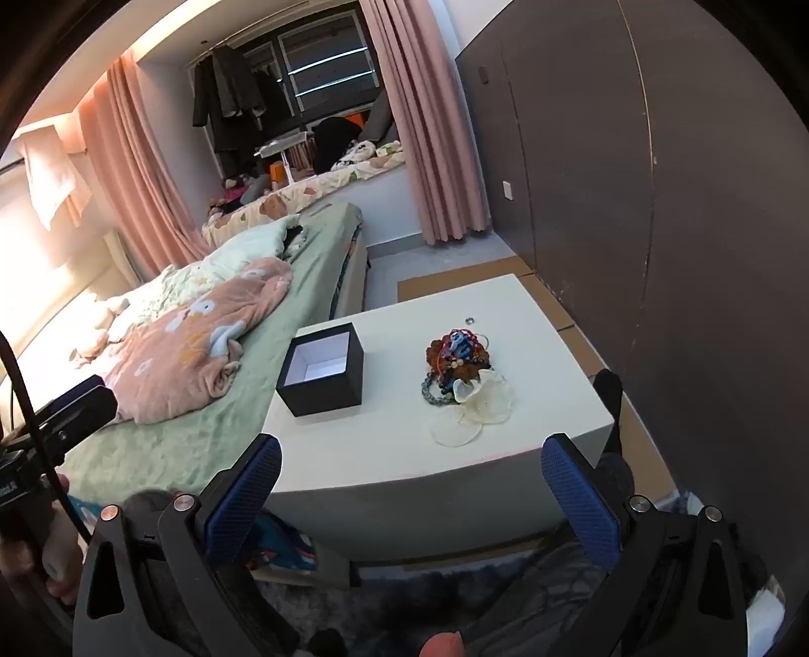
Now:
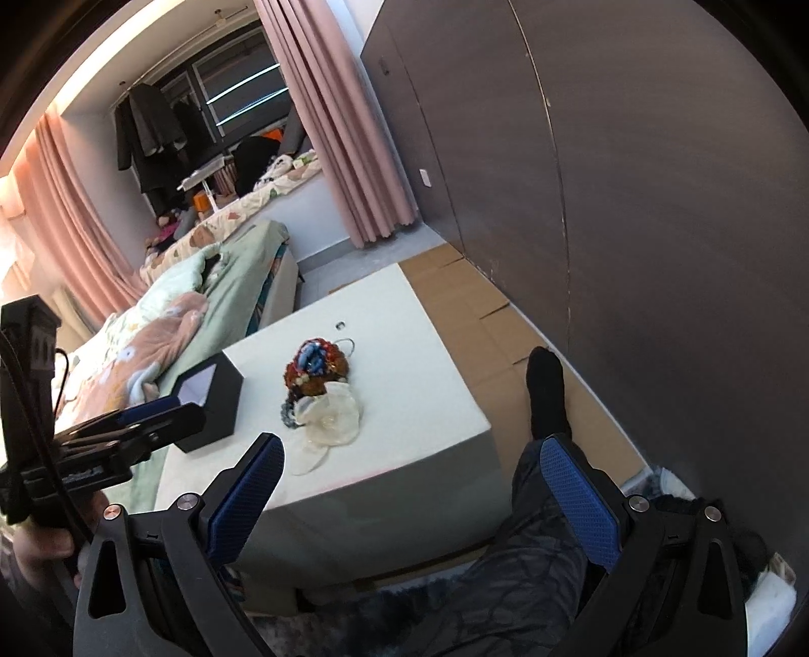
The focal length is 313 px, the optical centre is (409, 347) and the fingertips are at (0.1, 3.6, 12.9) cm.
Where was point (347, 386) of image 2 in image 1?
[499, 375]
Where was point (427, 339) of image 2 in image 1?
[554, 345]
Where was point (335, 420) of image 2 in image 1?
[489, 402]
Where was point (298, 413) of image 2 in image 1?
[456, 392]
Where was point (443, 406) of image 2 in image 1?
[576, 400]
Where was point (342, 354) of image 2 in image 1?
[482, 347]
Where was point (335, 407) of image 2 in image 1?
[493, 391]
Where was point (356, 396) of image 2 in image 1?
[508, 385]
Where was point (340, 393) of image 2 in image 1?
[496, 380]
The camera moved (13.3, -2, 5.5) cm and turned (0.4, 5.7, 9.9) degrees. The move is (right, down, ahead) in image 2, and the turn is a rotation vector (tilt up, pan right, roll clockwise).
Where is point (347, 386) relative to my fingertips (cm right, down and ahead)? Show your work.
In image 1: (499, 375)
Lens distortion: small
With the camera's turn undone = (499, 375) rotated by (-0.4, -5.7, -9.9) degrees = (470, 364)
Disparity in x = 470 - 347 = 123 px
Pixels from centre = 470 - 409 = 61 px
Depth = (focal length × move right - pixels from centre × move ahead) / disparity = (313 × 13.3 - 61 × 5.5) / 123 = (4162.9 - 335.5) / 123 = 3827.4 / 123 = 31.1 cm
Right of the camera = (x - centre x) × depth / focal length = (347 - 409) × 31.1 / 313 = -6.2 cm
Down from the camera = (y - centre y) × depth / focal length = (386 - 347) × 31.1 / 313 = 3.9 cm
From the fingertips = (right, down, depth) - fingertips = (-6.2, 3.9, 31.1) - (0.1, 3.6, 12.9) = (-6.3, 0.3, 18.2) cm
Would closing now pinch that exact spot? no
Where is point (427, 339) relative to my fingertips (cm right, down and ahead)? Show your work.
In image 1: (554, 345)
Lens distortion: too large to triangulate
Estimated depth ≈ 34.2 cm
Right of the camera = (x - centre x) × depth / focal length = (427 - 409) × 34.2 / 313 = 2.0 cm
Down from the camera = (y - centre y) × depth / focal length = (339 - 347) × 34.2 / 313 = -0.9 cm
From the fingertips = (right, down, depth) - fingertips = (2.0, -0.9, 34.2) - (0.1, 3.6, 12.9) = (1.9, -4.5, 21.3) cm
Would closing now pinch that exact spot? no
